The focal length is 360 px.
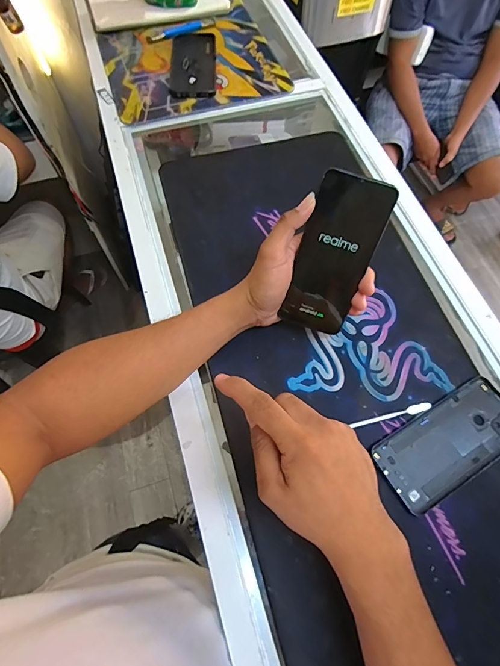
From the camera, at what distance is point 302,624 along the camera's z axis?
314 mm

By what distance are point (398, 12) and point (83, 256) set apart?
5.086 feet

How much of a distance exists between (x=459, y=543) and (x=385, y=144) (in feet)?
4.43

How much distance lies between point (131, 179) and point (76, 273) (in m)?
1.28

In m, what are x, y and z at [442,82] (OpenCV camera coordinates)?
(0.691, -0.901, 1.291)

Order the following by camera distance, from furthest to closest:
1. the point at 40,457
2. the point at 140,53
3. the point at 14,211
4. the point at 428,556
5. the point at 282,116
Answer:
the point at 14,211, the point at 282,116, the point at 140,53, the point at 428,556, the point at 40,457

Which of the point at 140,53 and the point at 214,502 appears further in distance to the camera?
the point at 140,53

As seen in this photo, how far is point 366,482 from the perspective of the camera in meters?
0.28

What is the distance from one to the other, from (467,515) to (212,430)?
265 millimetres

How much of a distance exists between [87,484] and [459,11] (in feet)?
6.71

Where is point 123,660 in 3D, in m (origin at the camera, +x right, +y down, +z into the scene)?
(-0.071, 0.184, 0.202)

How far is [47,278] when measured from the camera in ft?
3.56

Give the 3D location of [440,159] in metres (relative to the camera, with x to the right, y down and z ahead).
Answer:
(0.705, -0.642, 1.333)

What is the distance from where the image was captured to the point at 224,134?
0.82 metres

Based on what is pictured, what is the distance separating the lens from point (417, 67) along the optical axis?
50.87 inches

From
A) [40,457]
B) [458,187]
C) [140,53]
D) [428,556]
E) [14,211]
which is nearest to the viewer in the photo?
[40,457]

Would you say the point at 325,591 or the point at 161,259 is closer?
the point at 325,591

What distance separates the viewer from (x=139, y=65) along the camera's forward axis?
63.0 cm

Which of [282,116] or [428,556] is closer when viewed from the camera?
[428,556]

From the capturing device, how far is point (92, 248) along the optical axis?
173.1 cm

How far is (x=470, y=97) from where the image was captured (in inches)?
50.23

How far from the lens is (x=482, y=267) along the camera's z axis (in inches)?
66.19

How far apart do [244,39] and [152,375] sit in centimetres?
66.2
